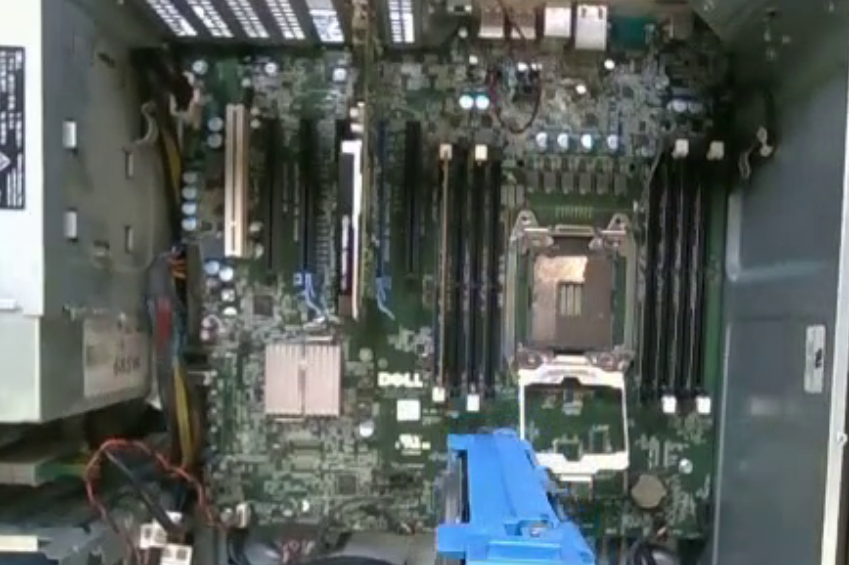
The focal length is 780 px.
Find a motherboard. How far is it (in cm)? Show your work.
Location: (458, 239)
Opposite edges: (190, 282), (718, 282)
Apparent span = 718 - 190 = 528 px
True span ≈ 31.3 cm
Depth = focal length * true span / apparent span = 780 * 31.3 / 528 = 46.2 cm
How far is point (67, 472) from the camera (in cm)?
39.7
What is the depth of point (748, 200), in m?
0.449
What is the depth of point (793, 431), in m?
0.380
